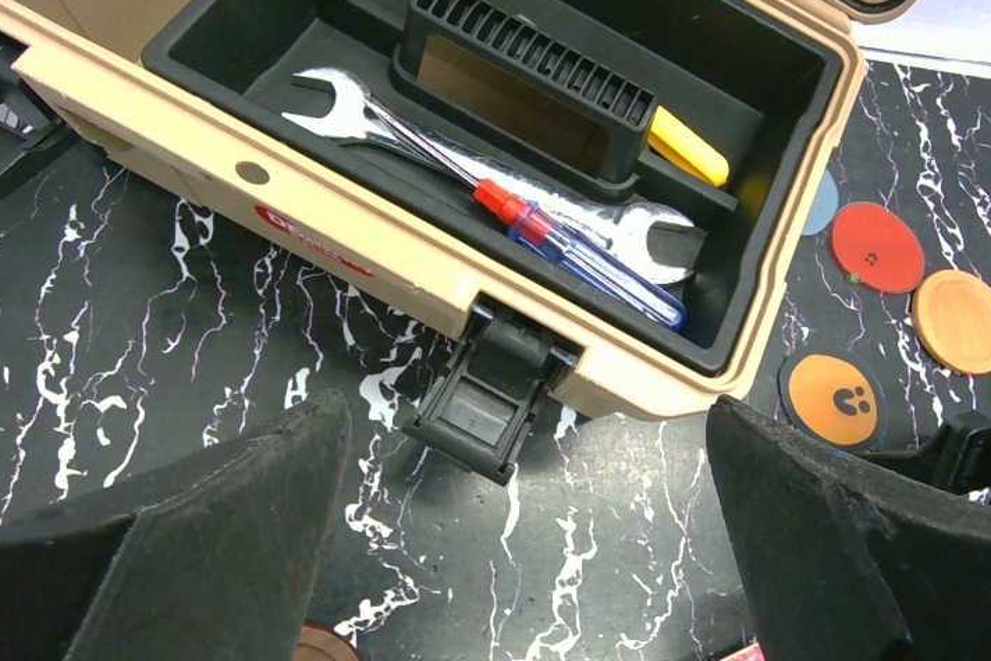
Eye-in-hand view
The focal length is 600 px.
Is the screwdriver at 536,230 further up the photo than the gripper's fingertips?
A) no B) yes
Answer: B
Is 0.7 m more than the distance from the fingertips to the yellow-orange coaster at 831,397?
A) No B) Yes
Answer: B
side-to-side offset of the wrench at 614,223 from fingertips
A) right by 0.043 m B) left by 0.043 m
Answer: A
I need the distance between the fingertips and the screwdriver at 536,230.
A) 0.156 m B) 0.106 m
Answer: A
